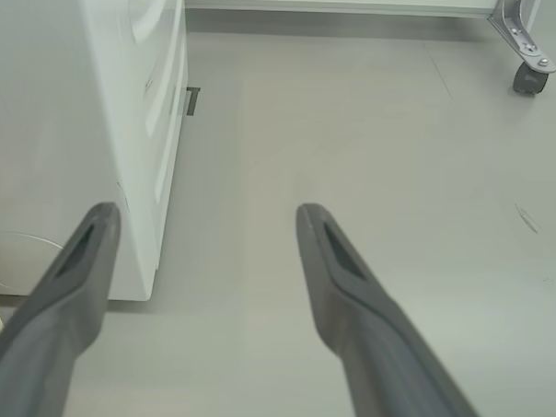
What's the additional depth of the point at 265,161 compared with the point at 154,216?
7.7 inches.

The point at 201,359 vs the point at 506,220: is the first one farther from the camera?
No.

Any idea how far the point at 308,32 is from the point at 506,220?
21.0 inches.

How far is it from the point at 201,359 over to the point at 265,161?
12.0 inches.

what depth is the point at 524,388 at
17.2 inches.

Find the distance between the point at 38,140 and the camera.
10.8 inches.

